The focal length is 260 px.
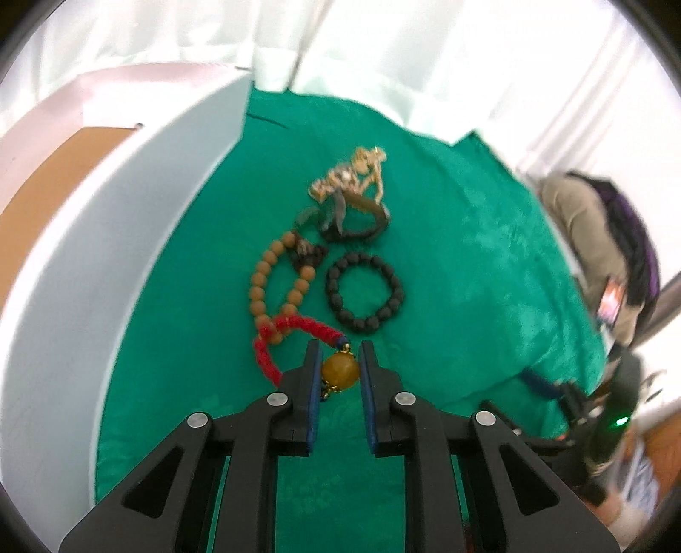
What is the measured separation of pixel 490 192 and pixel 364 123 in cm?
29.6

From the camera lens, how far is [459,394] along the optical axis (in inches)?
7.90

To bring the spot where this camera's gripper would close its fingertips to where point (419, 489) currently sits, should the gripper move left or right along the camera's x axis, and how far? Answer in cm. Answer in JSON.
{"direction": "right", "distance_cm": 1.8}

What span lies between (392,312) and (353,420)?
0.096m

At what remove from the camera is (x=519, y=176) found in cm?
77.0

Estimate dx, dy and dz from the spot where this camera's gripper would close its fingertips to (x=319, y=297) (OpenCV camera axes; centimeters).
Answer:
(-1.5, -2.2, 7.8)

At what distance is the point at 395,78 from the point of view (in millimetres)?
417

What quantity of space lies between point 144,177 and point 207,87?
110mm

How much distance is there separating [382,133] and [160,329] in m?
0.442

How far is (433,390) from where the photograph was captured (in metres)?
0.196

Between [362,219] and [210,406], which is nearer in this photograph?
[210,406]

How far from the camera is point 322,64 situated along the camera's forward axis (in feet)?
1.245

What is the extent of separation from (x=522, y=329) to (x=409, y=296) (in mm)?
183

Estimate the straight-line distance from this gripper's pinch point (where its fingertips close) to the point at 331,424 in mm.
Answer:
67

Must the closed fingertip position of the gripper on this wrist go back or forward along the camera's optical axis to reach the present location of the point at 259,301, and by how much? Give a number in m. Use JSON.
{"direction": "forward", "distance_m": 0.050}

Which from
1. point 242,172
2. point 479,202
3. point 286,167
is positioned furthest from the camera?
point 479,202

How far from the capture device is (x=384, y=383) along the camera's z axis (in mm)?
85

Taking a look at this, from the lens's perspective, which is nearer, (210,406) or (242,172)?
(210,406)

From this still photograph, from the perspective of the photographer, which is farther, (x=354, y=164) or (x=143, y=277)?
(x=354, y=164)

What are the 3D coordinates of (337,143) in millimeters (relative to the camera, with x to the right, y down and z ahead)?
(-2, -203, 350)

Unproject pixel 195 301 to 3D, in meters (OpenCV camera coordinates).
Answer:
(-0.105, 0.014, 0.172)

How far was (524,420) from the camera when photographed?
0.678 ft

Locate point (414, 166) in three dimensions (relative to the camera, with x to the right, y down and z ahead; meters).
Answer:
(0.123, -0.186, 0.382)

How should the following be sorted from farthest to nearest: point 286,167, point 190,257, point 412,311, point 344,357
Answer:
point 286,167 → point 412,311 → point 190,257 → point 344,357

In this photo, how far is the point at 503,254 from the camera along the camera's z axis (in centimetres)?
34.7

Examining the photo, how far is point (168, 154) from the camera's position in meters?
0.134

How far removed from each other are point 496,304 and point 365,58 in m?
0.514
